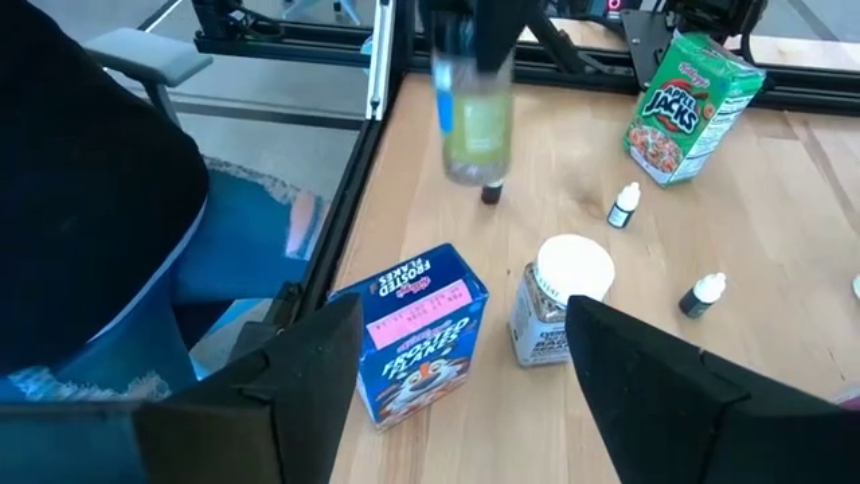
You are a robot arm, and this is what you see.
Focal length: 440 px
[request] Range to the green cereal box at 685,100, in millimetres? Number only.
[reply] 396
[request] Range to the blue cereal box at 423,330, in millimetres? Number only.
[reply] 216
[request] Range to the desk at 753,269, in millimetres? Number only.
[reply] 385
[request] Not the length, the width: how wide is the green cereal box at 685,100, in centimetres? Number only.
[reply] 8.3
